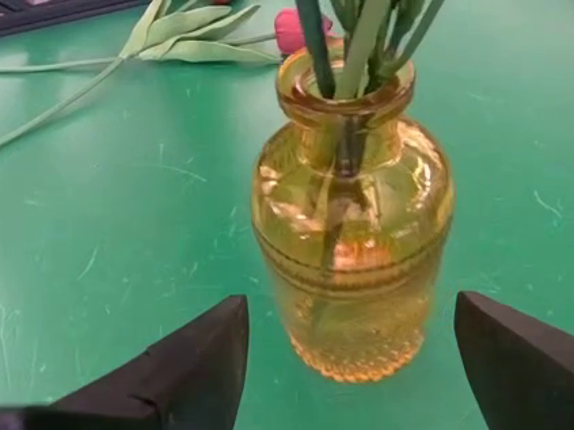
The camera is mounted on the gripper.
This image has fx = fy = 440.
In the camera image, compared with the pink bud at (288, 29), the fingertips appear lower.
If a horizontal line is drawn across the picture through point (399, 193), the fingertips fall below it.
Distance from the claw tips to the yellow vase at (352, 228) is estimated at 0.023 metres.
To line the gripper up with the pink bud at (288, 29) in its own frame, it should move 0.024 metres to the left and 0.093 metres up.
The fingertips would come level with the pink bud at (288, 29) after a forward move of 0.276 metres.
